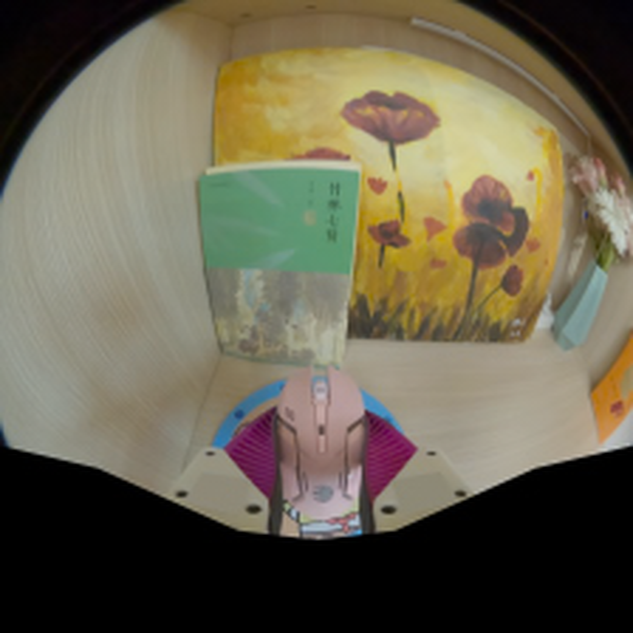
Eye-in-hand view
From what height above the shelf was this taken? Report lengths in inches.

The camera is at 10.5 inches.

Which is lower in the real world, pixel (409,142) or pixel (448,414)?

Pixel (448,414) is lower.

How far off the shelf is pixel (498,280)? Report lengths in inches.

It's 4.4 inches up.

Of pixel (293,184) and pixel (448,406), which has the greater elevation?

Pixel (293,184) is higher.

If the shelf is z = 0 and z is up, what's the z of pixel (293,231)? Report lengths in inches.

Its height is 6.6 inches.

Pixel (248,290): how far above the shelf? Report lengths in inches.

Its height is 4.0 inches.

